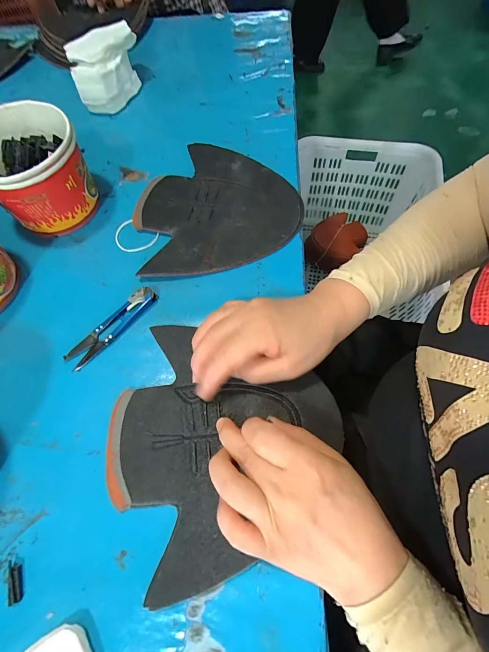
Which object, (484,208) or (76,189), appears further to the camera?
(76,189)

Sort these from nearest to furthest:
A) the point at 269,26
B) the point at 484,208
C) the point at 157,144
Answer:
the point at 484,208 < the point at 157,144 < the point at 269,26

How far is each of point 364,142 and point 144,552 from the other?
1200mm

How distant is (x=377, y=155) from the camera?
41.60 inches

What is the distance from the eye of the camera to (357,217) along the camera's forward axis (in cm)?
128.0

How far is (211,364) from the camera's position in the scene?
0.247m

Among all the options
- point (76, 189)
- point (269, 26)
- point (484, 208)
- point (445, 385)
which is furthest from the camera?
point (269, 26)

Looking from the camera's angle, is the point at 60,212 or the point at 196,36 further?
the point at 196,36

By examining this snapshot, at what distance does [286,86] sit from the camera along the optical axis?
47.8 cm

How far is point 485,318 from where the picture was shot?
166 millimetres

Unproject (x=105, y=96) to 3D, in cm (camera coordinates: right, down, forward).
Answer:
(-20.0, -32.9, 45.2)

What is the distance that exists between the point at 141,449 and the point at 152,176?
333 mm

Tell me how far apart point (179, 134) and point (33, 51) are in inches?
15.20

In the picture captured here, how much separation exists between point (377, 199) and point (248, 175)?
39.44 inches

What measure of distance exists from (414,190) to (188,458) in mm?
1262

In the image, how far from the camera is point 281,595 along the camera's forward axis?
219 millimetres

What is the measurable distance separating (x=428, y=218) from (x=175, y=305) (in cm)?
25.5

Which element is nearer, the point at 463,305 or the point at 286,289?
the point at 463,305

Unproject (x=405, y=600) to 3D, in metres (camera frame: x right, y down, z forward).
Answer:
(0.092, 0.157, 0.181)

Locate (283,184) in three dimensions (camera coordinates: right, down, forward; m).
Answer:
(0.047, -0.171, 0.383)

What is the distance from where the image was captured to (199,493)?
0.242m

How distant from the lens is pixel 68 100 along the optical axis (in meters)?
0.516

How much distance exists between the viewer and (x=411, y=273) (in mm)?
274
